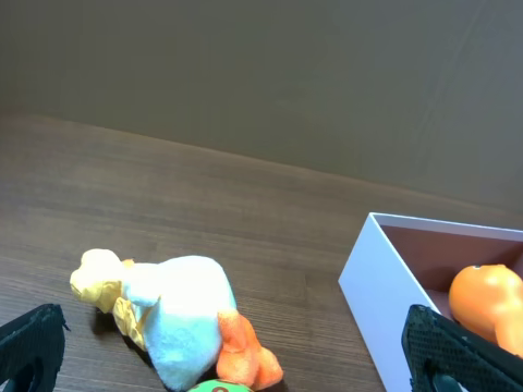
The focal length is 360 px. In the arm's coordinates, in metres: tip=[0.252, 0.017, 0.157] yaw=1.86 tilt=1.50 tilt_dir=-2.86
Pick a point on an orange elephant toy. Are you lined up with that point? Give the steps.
Orange elephant toy: pixel (248, 366)
Where the gripper would land if lowered straight down: below the image
Error right in the image ≈ 0.036 m
Error up in the image ≈ 0.085 m
Image right, in the arm's axes = (cos(yaw), sin(yaw)) = (cos(1.86), sin(1.86)) = (-0.285, 0.958)
Image up, in the arm's axes = (-sin(yaw), cos(yaw)) = (-0.958, -0.285)
Move = error right · image right + error up · image up = 0.036 · (-0.285, 0.958) + 0.085 · (-0.958, -0.285) = (-0.092, 0.010) m
Goal = tip + move = (0.252, 0.017) + (-0.092, 0.010) = (0.160, 0.027) m
Distance to move = √((-0.092)² + 0.010²) = 0.093 m
Lined up (within 0.02 m)? 0.093 ≥ 0.02, so no
